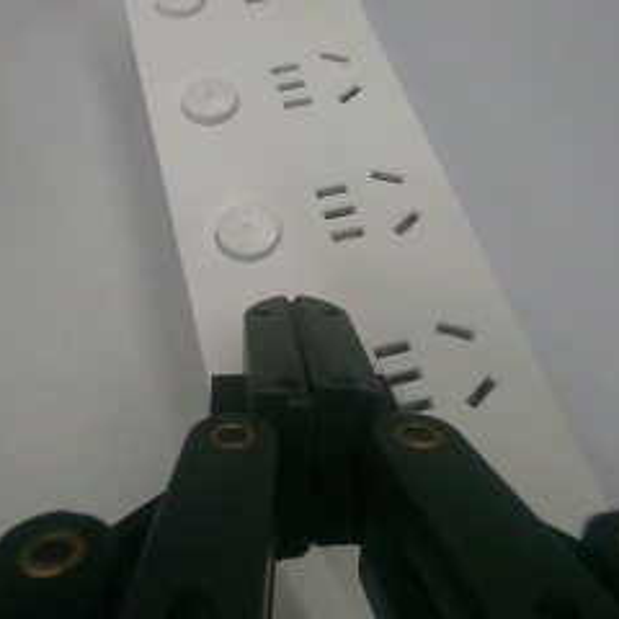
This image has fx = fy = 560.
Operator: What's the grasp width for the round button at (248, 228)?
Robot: 1.4 centimeters
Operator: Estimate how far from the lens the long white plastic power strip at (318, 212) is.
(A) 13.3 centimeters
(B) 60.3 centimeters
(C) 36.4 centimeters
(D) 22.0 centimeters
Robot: A
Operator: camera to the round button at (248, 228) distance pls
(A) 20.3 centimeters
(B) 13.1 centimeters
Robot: B
